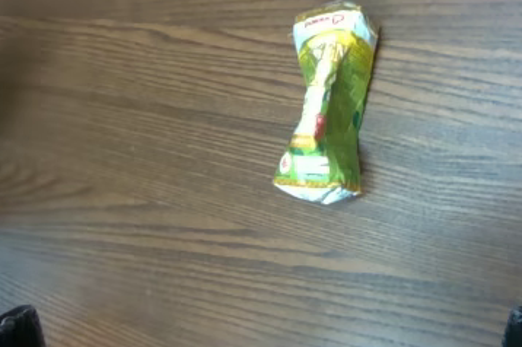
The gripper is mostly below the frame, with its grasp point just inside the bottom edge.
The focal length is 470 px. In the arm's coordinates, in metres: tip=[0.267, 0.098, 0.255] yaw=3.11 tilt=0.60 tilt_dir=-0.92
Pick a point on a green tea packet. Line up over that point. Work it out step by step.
Green tea packet: pixel (318, 175)
Spot straight below the gripper: (418, 218)
Offset right in the image ≈ -0.056 m
Offset up in the image ≈ 0.030 m
Image right, in the arm's axes = (cos(yaw), sin(yaw)) = (cos(3.11), sin(3.11)) = (-1.000, 0.032)
Image up, in the arm's axes = (-sin(yaw), cos(yaw)) = (-0.032, -1.000)
Move = offset right · image right + offset up · image up = -0.056 · (-1.000, 0.032) + 0.030 · (-0.032, -1.000) = (0.055, -0.032) m
New position = tip + move = (0.267, 0.098) + (0.055, -0.032) = (0.322, 0.066) m
Distance to move = √(0.055² + (-0.032)²) = 0.064 m
Lined up to begin with (within 0.02 m)? 0.064 ≥ 0.02, so no
